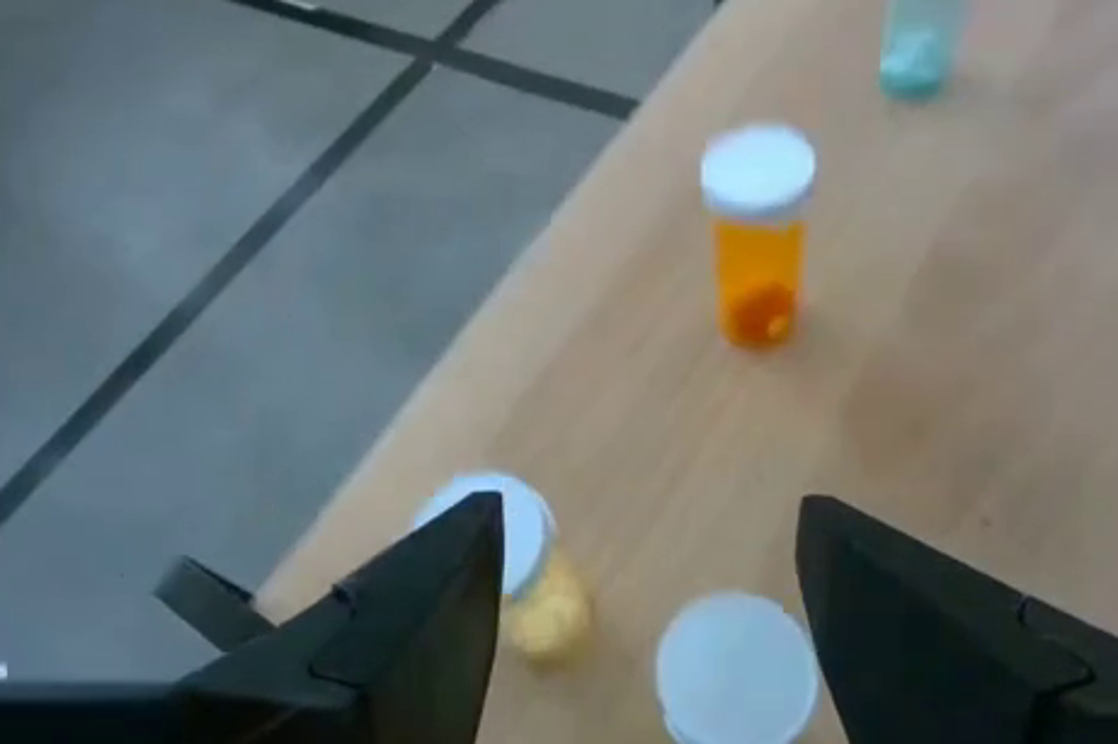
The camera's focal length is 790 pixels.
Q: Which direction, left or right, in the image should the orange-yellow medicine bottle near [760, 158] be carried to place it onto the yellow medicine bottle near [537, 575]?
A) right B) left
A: B)
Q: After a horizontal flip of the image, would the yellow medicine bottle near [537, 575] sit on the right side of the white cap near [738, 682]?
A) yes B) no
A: A)
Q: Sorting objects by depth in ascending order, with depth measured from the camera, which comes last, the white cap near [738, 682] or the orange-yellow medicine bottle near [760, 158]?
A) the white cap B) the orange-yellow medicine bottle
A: B)
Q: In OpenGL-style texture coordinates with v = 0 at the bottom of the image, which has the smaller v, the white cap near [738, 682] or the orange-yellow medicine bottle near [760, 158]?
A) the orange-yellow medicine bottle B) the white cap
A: B)
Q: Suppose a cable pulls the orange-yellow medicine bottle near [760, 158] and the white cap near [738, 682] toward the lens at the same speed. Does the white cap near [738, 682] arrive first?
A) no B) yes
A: B)
